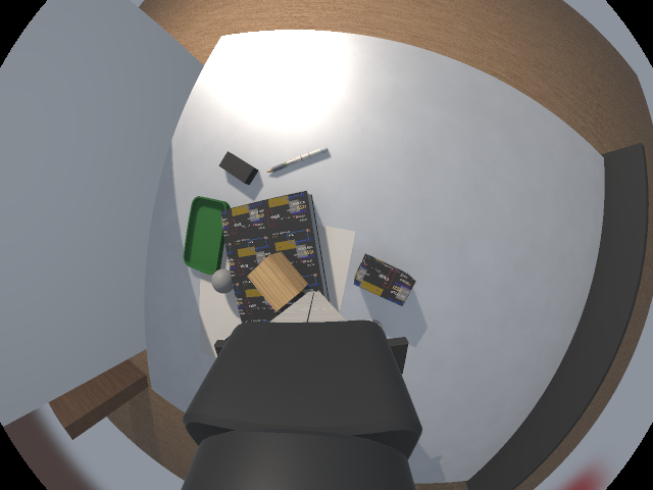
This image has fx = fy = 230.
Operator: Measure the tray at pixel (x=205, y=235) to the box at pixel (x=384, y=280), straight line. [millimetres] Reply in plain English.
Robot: 323 mm or so.
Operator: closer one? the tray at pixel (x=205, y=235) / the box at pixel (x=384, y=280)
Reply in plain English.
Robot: The box.
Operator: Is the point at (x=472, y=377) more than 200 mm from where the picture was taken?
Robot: yes
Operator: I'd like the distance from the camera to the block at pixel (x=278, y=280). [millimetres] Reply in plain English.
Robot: About 291 mm.
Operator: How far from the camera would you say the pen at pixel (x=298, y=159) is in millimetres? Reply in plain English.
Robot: 353 mm.
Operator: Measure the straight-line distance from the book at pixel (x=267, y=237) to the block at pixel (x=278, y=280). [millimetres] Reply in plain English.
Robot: 79 mm or so.
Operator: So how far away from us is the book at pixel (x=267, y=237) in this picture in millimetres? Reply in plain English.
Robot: I'd say 339 mm.
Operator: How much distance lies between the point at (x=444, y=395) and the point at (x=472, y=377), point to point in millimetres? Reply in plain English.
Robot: They're about 68 mm apart.
